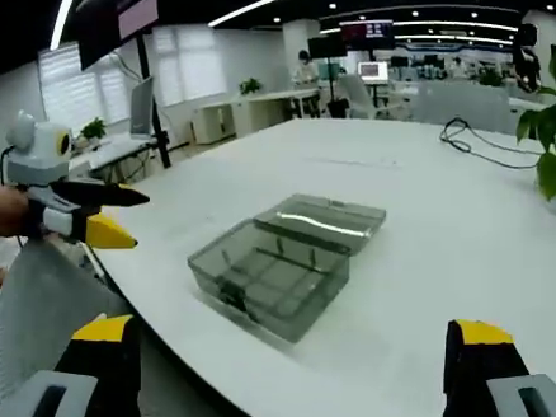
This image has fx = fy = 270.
Input: More than 80 in between the camera and the surface at (189, 134)? Reply YES or NO.
Output: YES
Input: Could you estimate how far the surface at (144, 197) is from the camera?
Output: Approx. 12.0 in
Input: From the camera, how far is the surface at (469, 202)?
Output: Approx. 15.3 in
Input: Between the surface at (458, 164) and the surface at (243, 355), what's the distance?
Output: Approx. 23.5 in
Input: Give me the depth of the surface at (350, 396).
Output: Approx. 7.2 in
Input: Depth to the surface at (142, 134), please.
Output: Approx. 35.9 in
Input: Is it the surface at (243, 355) or the surface at (458, 164) that's closer to the camera?
Output: The surface at (243, 355)
